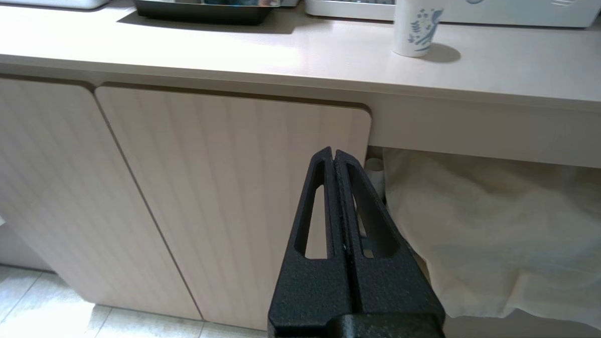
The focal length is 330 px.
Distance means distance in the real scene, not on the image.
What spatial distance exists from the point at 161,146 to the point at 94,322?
88.0 centimetres

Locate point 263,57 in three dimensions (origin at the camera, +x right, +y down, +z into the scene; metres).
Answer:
(-0.051, -0.155, 0.458)

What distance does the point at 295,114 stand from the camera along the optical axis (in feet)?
1.483

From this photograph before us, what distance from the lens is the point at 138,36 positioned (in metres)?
0.515

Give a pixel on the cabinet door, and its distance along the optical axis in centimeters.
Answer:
(224, 200), 60.2 centimeters

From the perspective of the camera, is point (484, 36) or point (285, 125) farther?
point (484, 36)

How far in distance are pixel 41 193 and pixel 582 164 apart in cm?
96.4

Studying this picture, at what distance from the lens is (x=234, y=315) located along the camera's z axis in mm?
961

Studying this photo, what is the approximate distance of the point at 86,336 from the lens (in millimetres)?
1030

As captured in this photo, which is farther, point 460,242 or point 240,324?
point 240,324

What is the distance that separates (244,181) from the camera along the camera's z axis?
1.830 feet

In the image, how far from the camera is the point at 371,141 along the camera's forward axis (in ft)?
1.589

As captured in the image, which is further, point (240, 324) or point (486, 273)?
point (240, 324)

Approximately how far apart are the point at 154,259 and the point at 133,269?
0.107 meters

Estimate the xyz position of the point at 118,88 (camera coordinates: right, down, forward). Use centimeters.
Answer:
(-25.8, -11.4, 46.7)

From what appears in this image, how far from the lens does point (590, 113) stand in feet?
1.289

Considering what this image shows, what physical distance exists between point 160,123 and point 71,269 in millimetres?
699

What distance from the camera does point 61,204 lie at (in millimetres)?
698
